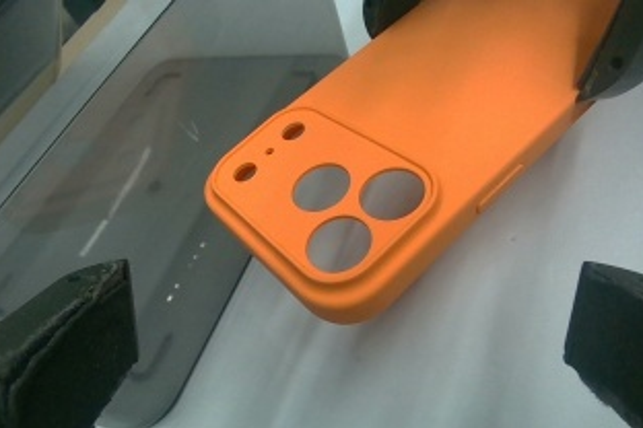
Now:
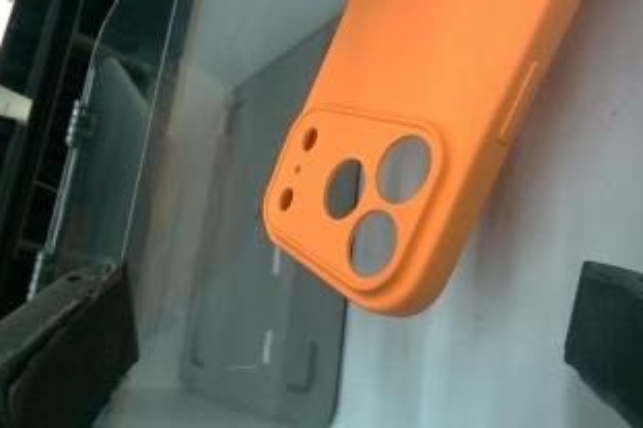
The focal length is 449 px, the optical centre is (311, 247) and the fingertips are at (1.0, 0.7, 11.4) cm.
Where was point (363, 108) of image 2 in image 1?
[364, 130]
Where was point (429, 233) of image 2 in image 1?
[402, 254]
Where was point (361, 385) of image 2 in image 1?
[213, 390]
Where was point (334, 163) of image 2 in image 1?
[317, 161]
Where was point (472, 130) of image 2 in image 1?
[464, 189]
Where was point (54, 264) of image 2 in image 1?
out of view
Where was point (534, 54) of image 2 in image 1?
[522, 159]
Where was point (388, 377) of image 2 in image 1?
[246, 389]
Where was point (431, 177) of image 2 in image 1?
[421, 209]
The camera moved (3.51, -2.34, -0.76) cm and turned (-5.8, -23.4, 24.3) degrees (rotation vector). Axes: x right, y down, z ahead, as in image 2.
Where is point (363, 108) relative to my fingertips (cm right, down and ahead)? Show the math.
Match in image 1: (364, 130)
Lens distortion: small
Corrected for the turn = (364, 130) rotated by (5.8, 23.4, -24.3) degrees = (494, 7)
Shift in x = 494 − 363 = 131 px
Pixels from centre = 494 − 311 = 183 px
Depth = (focal length × move right − pixels from centre × move ahead) ÷ shift = (449 × 3.51 − 183 × (-0.76)) ÷ 131 = (1575.99 − (-139.08)) ÷ 131 = 1715.07 ÷ 131 = 13.1 cm
Right of the camera = (x − centre x) × depth ÷ focal length = (363 − 311) × 13.1 ÷ 449 = 1.5 cm
Down from the camera = (y − centre y) × depth ÷ focal length = (108 − 247) × 13.1 ÷ 449 = -4.1 cm
Offset = (right, down, depth) − fingertips = (1.5, -4.1, 13.1) − (1.0, 0.7, 11.4) = (0.5, -4.8, 1.7) cm
Is that point where the fingertips would close? no
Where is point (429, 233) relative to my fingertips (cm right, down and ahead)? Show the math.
Match in image 1: (402, 254)
Lens distortion: small
Corrected for the turn = (402, 254) rotated by (5.8, 23.4, -24.3) degrees = (602, 116)
Shift in x = 602 − 429 = 173 px
Pixels from centre = 602 − 311 = 291 px
Depth = (focal length × move right − pixels from centre × move ahead) ÷ shift = (449 × 3.51 − 291 × (-0.76)) ÷ 173 = (1575.99 − (-221.16)) ÷ 173 = 1797.15 ÷ 173 = 10.4 cm
Right of the camera = (x − centre x) × depth ÷ focal length = (429 − 311) × 10.4 ÷ 449 = 2.7 cm
Down from the camera = (y − centre y) × depth ÷ focal length = (233 − 247) × 10.4 ÷ 449 = -0.3 cm
Offset = (right, down, depth) − fingertips = (2.7, -0.3, 10.4) − (1.0, 0.7, 11.4) = (1.7, -1.0, -1.0) cm
Is that point where the fingertips would close? maybe
